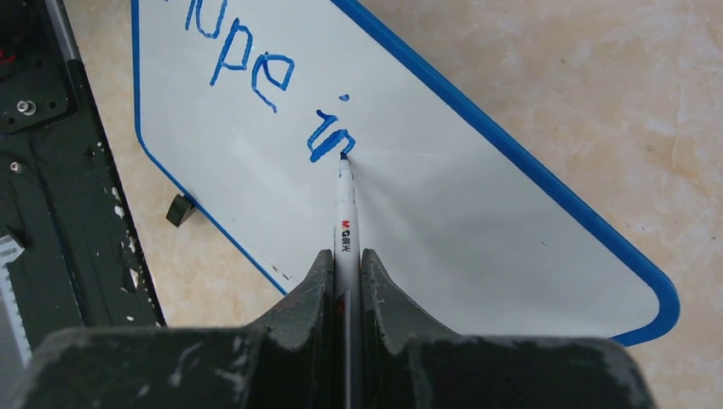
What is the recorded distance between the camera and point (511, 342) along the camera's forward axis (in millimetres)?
34

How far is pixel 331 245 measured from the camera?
228 millimetres

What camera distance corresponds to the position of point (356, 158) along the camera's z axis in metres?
0.180

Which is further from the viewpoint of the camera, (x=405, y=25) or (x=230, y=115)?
(x=405, y=25)

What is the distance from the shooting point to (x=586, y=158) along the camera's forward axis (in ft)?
1.000

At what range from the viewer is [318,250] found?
0.239 metres

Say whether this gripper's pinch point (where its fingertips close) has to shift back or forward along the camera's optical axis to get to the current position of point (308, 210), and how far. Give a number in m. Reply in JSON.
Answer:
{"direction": "forward", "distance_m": 0.075}

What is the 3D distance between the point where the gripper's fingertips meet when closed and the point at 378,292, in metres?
0.053

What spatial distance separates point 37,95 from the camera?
1.065ft

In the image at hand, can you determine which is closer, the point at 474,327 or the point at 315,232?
the point at 474,327

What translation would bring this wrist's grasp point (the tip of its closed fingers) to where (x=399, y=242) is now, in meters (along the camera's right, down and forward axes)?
(0.024, -0.002, 0.047)

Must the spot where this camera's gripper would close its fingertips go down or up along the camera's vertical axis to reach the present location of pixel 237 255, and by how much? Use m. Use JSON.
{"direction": "down", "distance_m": 0.021}

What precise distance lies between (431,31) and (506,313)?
243 mm

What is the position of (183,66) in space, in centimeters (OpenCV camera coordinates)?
(-10.4, -8.2, 21.4)

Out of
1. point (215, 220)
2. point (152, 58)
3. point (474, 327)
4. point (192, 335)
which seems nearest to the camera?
point (192, 335)

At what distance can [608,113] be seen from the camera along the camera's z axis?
305mm

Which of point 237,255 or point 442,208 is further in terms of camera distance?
point 237,255

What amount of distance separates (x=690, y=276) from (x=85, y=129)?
0.534 meters

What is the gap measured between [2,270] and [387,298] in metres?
0.405

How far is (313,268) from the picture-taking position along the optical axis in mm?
118

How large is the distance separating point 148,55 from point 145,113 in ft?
0.175

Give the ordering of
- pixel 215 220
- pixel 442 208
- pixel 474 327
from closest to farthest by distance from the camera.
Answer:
pixel 442 208, pixel 474 327, pixel 215 220

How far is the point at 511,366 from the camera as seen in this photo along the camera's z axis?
32 mm

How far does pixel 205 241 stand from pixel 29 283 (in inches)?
6.42

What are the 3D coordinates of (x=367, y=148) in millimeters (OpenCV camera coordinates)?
(3, -27, 173)

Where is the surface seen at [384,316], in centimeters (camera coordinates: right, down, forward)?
(0.5, 2.4, 8.2)

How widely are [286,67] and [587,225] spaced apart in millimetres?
145
